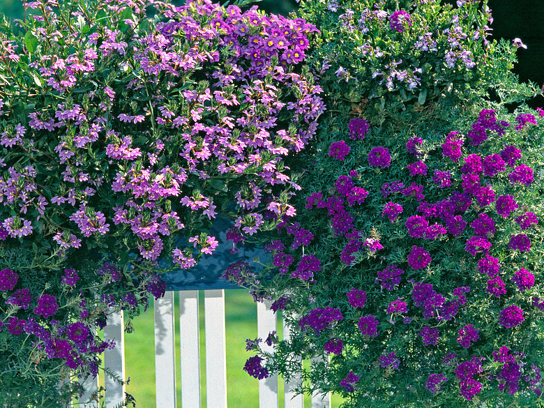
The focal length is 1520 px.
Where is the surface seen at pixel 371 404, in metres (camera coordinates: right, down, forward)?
(0.33, 0.67, 5.04)

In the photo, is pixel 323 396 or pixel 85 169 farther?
pixel 323 396

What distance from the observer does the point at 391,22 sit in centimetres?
489

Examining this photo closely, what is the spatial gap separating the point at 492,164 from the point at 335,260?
24.1 inches

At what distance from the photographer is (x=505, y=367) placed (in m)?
4.88

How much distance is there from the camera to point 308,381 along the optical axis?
20.3ft

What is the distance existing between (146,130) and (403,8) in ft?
3.24

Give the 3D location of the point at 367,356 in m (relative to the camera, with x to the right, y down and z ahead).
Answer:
(0.31, 0.50, 4.99)

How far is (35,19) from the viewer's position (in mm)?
5002

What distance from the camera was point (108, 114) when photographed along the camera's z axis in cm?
467

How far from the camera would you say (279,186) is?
513 cm

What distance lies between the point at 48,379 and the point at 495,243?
1.58 m

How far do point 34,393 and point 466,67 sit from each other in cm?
181

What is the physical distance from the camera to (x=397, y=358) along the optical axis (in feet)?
16.0

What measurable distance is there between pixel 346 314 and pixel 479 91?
2.78 feet

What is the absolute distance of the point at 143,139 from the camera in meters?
4.68

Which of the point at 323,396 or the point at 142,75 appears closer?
the point at 142,75

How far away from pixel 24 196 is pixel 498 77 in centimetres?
159

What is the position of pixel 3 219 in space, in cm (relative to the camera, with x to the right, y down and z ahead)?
(-87, 5, 489)

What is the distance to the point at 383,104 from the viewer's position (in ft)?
16.0
